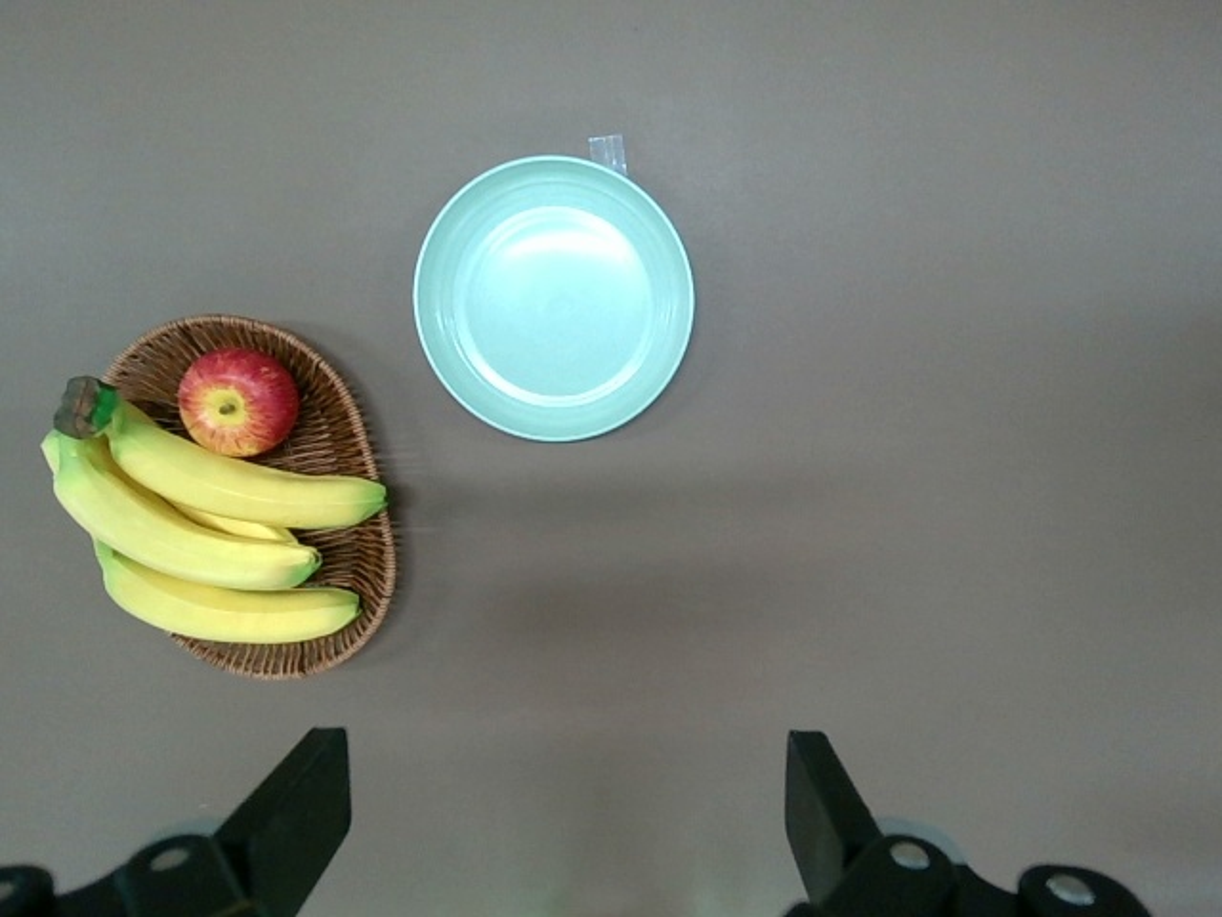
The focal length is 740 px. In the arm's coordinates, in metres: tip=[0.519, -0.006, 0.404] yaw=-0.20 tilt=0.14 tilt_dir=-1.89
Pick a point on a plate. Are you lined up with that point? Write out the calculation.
Plate: at (556, 295)
Going straight down, the gripper lands at: (611, 433)
Offset right in the image ≈ -0.037 m
Offset up in the image ≈ 0.099 m
Image right, in the arm's axes = (cos(yaw), sin(yaw)) = (cos(-0.20), sin(-0.20)) = (0.980, -0.199)
Image up, in the arm's axes = (-sin(yaw), cos(yaw)) = (0.199, 0.980)
Move = offset right * image right + offset up * image up = -0.037 * (0.980, -0.199) + 0.099 * (0.199, 0.980) = (-0.017, 0.104) m
Goal = tip + move = (0.519, -0.006) + (-0.017, 0.104) = (0.502, 0.098) m
Distance to move = sqrt((-0.017)^2 + 0.104^2) = 0.105 m
Lined up (within 0.02 m)? 0.105 >= 0.02, so no
